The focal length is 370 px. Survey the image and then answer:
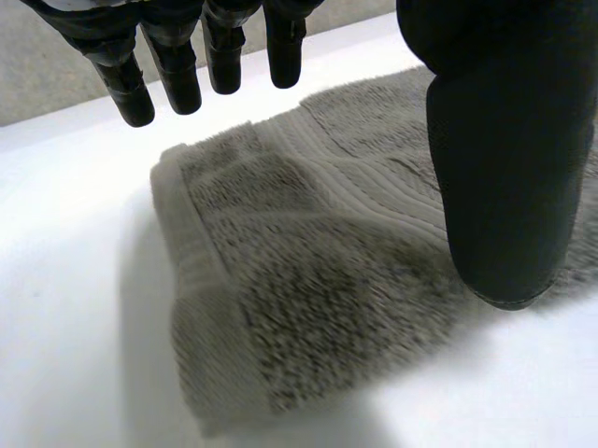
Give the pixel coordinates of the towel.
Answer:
(308, 281)

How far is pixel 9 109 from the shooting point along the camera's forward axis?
0.494 meters

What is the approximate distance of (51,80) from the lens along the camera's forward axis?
497 mm

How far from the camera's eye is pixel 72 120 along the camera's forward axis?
1.515 ft

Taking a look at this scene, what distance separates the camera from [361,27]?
23.34 inches

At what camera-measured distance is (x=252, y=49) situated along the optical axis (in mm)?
576

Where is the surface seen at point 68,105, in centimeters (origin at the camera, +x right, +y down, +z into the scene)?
(-33.0, -17.3, 51.8)

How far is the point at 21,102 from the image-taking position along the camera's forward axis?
495 millimetres

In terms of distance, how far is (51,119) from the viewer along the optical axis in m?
0.477

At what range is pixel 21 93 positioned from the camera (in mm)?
491
